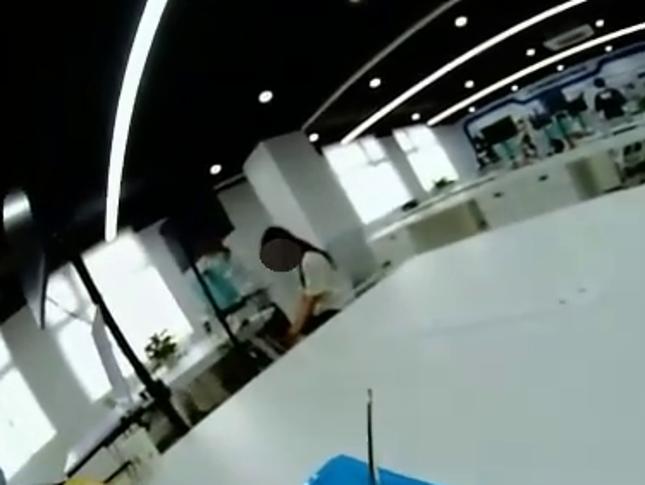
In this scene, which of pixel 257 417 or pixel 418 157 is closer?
pixel 257 417

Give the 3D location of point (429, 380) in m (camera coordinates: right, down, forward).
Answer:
(0.119, 0.153, 0.370)

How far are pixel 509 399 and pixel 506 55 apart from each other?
20.196 ft

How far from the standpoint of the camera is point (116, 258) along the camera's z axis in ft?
13.369

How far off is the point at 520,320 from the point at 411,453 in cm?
22.3

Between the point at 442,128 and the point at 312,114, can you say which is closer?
the point at 312,114

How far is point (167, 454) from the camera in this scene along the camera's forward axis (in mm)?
617

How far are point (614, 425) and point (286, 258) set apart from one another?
207.2 cm

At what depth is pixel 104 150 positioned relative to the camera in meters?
2.796

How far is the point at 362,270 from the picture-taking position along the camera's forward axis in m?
2.496

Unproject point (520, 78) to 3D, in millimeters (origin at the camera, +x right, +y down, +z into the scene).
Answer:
(2937, -2845, 4781)

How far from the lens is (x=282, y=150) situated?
4418 mm

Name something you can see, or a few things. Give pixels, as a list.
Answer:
- tweezers (372, 442)

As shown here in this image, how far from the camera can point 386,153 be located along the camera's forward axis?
18.662 ft

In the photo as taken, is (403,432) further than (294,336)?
No

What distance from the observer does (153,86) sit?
2555mm

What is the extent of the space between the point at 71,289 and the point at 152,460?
4.113m

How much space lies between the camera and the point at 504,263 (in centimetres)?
62.7
